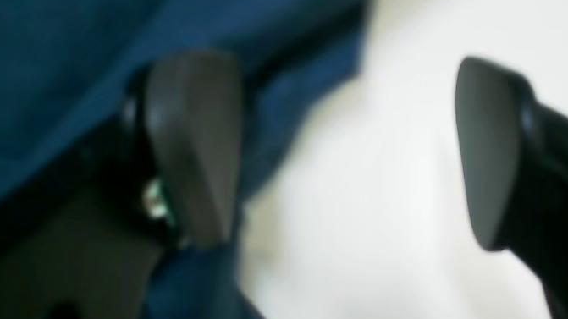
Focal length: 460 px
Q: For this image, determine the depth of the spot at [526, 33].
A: 14.8 cm.
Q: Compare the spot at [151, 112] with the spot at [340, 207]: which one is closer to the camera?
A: The spot at [151, 112].
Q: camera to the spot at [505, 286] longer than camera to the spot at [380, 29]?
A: Yes.
